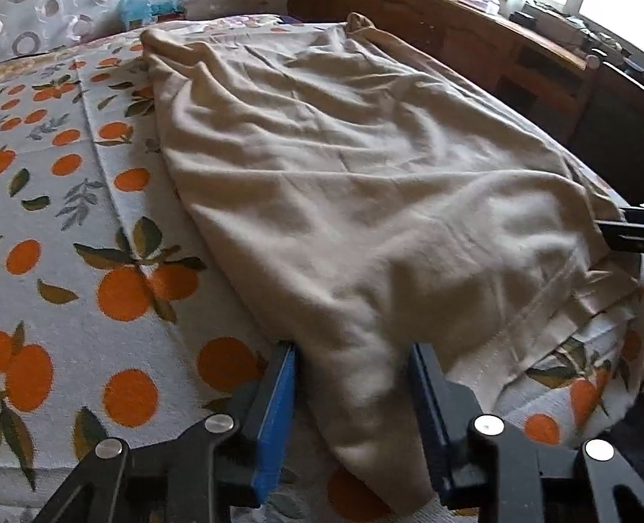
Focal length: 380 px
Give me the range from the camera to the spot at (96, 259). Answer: About 14.0 cm
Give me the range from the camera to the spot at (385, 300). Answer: About 12.0 cm
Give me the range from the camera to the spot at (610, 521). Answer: About 4.0 cm
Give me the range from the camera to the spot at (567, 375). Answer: About 12.8 cm
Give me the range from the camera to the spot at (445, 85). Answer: About 24.0 cm
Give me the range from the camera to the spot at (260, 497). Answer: About 6.7 cm
